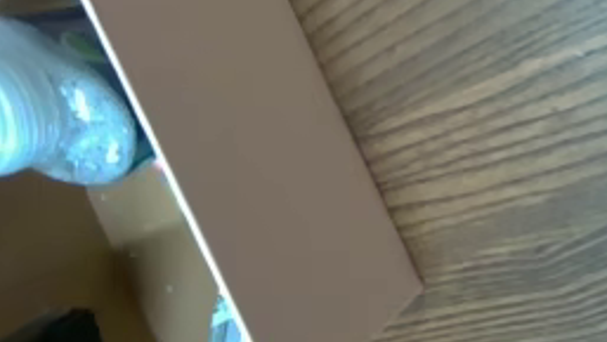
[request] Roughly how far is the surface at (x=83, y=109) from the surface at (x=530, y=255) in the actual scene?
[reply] approximately 0.183 m
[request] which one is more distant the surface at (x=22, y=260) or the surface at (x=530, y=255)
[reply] the surface at (x=22, y=260)
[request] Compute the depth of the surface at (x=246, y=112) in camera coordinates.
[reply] approximately 0.306 m
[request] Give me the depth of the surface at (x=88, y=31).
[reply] approximately 0.307 m
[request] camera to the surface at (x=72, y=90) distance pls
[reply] approximately 0.286 m
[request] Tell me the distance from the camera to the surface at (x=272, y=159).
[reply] approximately 0.309 m
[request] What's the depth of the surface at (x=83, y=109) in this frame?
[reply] approximately 0.288 m
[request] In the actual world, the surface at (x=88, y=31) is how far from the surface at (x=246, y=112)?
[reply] approximately 0.066 m
